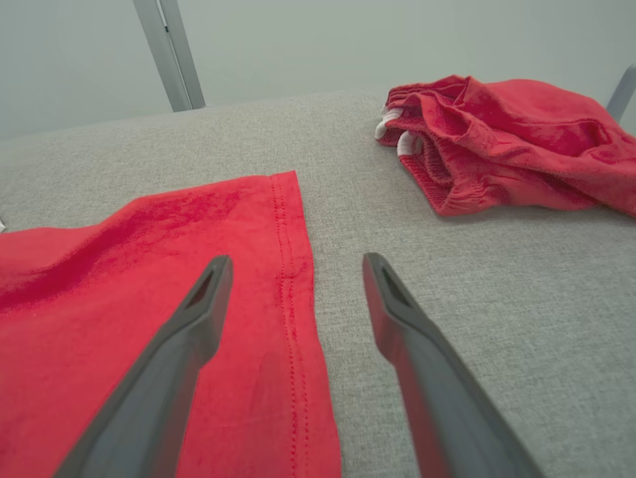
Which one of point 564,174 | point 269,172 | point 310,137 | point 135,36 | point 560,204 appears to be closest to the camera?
point 564,174

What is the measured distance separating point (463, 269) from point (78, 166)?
32.5 centimetres

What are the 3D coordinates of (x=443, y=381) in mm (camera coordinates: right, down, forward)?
(25, 28, 67)

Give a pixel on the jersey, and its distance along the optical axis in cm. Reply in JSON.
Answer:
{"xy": [125, 265], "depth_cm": 17.8}

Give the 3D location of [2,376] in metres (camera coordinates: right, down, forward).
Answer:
(-0.137, 0.060, 0.125)

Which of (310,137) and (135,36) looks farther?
(135,36)

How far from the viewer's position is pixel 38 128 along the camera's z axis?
650 millimetres

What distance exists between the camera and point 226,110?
1.202ft

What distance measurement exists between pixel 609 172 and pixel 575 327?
88 mm

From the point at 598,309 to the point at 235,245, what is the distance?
193 mm

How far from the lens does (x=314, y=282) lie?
183 mm

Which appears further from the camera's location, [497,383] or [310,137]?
[310,137]

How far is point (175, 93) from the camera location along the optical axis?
659mm

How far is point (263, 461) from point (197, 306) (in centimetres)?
7.8

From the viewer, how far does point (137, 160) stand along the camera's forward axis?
279 millimetres

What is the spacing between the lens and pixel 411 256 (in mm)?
196

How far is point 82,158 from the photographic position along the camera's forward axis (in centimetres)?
29.1

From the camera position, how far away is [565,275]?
188 mm
